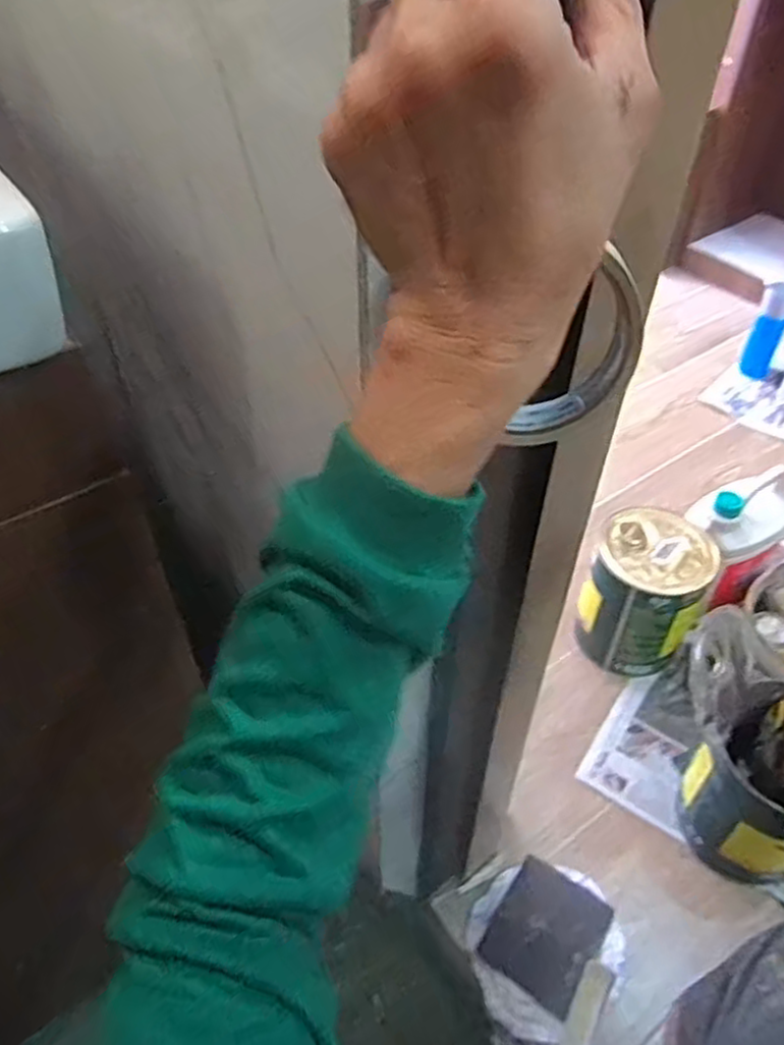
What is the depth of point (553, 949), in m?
0.850
